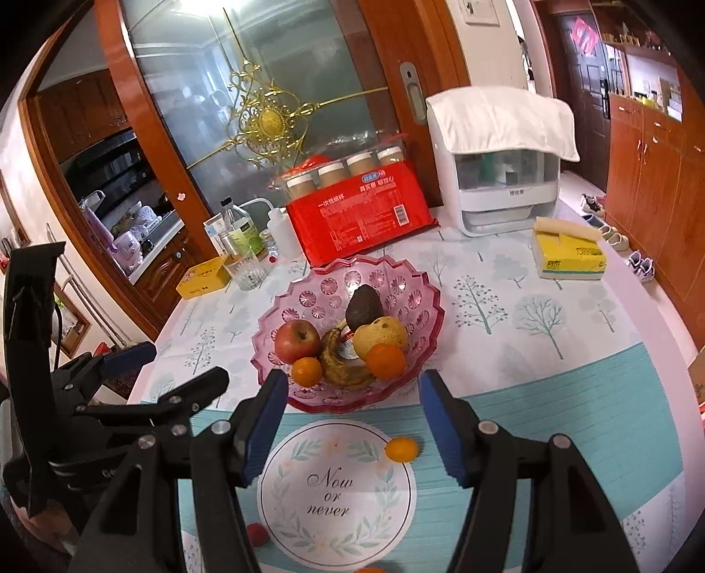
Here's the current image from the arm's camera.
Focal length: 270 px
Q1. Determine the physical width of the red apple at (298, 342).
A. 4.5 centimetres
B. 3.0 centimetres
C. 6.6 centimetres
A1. C.

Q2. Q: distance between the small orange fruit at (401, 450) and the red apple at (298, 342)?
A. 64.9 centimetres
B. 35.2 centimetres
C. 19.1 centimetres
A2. C.

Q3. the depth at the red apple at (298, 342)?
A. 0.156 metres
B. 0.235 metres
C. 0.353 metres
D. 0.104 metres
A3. C.

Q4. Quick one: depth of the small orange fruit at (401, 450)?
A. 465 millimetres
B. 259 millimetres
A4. B.

